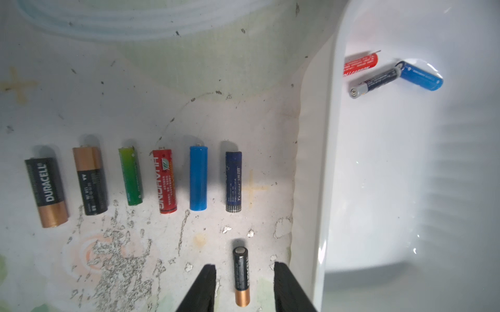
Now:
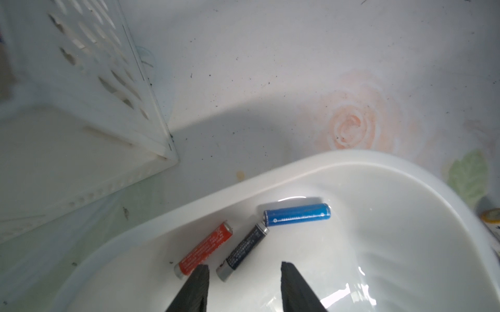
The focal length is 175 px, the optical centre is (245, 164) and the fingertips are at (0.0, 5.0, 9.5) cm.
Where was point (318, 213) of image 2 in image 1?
[436, 79]
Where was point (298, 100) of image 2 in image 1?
out of view
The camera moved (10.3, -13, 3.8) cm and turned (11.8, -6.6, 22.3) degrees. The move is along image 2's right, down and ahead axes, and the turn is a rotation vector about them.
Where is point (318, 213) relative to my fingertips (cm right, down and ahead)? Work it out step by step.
Match in image 1: (436, 79)
Lens distortion: small
Without the rotation = (436, 79) rotated by (-11.8, 6.6, -22.3) degrees = (416, 44)
Parallax in y = 44 − 213 = -169 px
Pixels from centre = 44 − 164 = -120 px
Depth = (focal length × move down − pixels from centre × move ahead) / parallax = (175 × (-13) − (-120) × 3.8) / (-169) = (-2275 − (-456)) / (-169) = -1819 / (-169) = 10.8 cm
Right of the camera ≈ 4.5 cm
Down from the camera ≈ 2.8 cm
From the fingertips = (right, down, depth) − fingertips = (4.5, 2.8, 10.8) − (0.0, 5.0, 9.5) = (4.5, -2.2, 1.3) cm
Would the fingertips close on that exact spot? no
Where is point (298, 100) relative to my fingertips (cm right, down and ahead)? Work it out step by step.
Match in image 1: out of view, so can't triangulate
Estimated depth ≈ 12.6 cm
Right of the camera ≈ 3.8 cm
Down from the camera ≈ -4.3 cm
From the fingertips = (right, down, depth) − fingertips = (3.8, -4.3, 12.6) − (0.0, 5.0, 9.5) = (3.8, -9.3, 3.1) cm
Would the fingertips close on that exact spot? no
